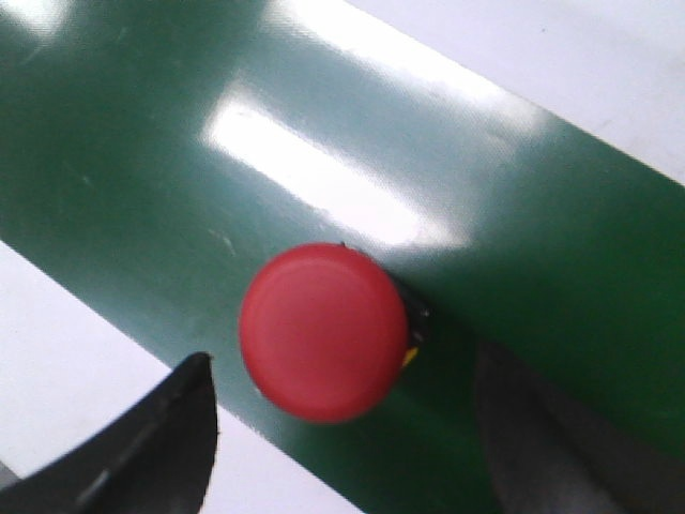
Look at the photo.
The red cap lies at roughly 11.8 cm from the camera.
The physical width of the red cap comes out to 3.9 cm.
